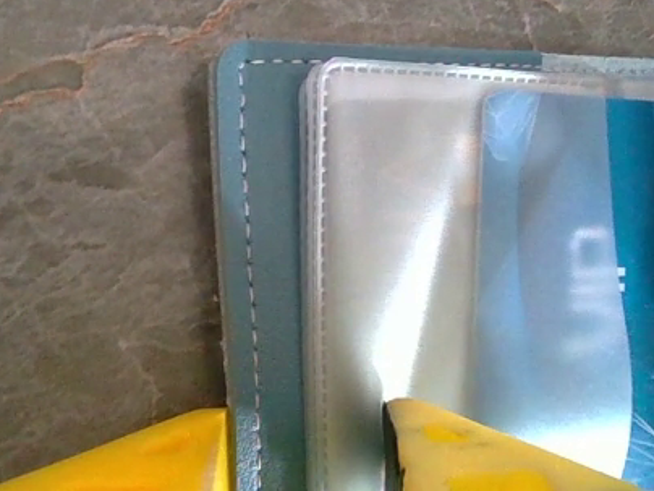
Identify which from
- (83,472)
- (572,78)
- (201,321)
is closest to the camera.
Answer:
(83,472)

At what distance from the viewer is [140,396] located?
90 millimetres

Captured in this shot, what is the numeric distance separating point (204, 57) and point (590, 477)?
0.072 metres

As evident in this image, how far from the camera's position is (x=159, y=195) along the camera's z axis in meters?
0.089

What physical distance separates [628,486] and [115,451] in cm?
5.7

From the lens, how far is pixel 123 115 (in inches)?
3.40

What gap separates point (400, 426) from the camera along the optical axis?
83mm

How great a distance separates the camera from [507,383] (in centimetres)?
10.8

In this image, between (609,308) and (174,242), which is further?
(609,308)

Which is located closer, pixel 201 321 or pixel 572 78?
pixel 201 321

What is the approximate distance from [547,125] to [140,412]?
79mm

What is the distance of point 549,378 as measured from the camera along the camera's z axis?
0.111m

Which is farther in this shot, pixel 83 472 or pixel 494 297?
pixel 494 297

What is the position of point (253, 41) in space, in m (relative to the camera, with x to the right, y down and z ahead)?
(-0.011, -0.030, 0.090)

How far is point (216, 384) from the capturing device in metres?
0.094

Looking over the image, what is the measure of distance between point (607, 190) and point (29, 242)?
0.311ft

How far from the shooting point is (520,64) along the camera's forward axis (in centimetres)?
11.0

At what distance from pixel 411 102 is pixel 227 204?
0.033m

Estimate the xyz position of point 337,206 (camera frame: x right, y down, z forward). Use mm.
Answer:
(1, -6, 93)

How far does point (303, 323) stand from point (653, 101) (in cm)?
8.0

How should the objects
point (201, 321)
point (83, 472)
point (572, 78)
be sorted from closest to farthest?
point (83, 472) → point (201, 321) → point (572, 78)

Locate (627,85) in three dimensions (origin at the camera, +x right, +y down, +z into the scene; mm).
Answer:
(56, -30, 118)

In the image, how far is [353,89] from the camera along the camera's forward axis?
0.094 m
